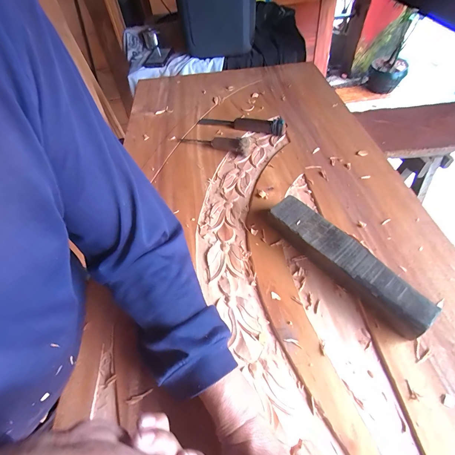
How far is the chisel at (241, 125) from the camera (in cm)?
63.0
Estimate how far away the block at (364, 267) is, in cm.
38.1
